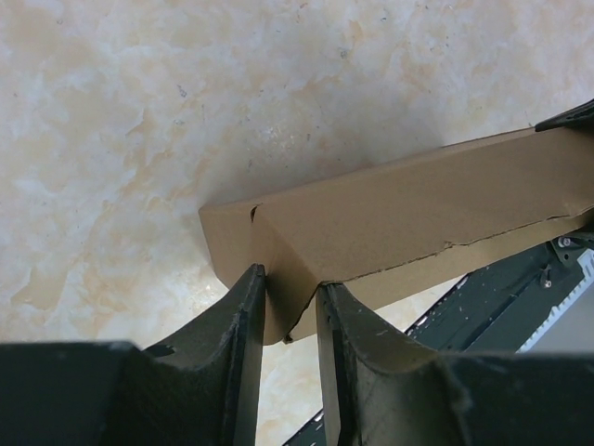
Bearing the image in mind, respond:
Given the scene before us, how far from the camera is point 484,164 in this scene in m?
0.201

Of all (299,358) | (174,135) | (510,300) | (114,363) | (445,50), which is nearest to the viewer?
(114,363)

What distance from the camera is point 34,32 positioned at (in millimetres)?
287

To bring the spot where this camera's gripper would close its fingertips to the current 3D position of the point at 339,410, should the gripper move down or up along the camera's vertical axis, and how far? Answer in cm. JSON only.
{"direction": "down", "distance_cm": 2.3}

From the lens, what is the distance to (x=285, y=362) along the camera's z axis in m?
0.371

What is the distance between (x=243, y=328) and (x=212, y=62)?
0.295 metres

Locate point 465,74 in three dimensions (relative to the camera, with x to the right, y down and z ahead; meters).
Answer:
(0.179, -0.157, 0.426)

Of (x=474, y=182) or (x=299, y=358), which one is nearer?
(x=474, y=182)

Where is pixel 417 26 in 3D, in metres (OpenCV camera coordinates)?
(0.121, -0.197, 0.402)

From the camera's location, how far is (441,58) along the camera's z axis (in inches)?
16.33

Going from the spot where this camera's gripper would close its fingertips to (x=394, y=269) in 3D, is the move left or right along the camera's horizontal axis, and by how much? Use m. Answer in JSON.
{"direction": "right", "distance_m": 0.042}

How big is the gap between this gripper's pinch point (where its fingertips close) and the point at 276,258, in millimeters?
16

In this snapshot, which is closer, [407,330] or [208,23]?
[208,23]

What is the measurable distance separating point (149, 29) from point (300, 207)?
23.7cm

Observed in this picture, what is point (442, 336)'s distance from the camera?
1.413 ft

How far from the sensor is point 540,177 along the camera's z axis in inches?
7.78

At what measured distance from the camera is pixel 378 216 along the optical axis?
0.550 feet

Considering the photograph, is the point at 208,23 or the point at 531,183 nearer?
the point at 531,183

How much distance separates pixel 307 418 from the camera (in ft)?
1.252

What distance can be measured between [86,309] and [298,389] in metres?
0.200

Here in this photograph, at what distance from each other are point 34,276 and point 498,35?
1.661ft

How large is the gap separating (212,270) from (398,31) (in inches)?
11.51

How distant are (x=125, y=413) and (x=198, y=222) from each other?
0.310 meters

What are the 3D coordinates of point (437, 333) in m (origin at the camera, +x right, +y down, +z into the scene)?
(0.150, 0.117, 0.429)

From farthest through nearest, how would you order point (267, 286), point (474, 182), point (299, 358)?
point (299, 358), point (474, 182), point (267, 286)

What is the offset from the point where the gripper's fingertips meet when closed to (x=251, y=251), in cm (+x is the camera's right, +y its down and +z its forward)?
(-2.0, -0.6, 4.3)

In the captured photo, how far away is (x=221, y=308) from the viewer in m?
0.100
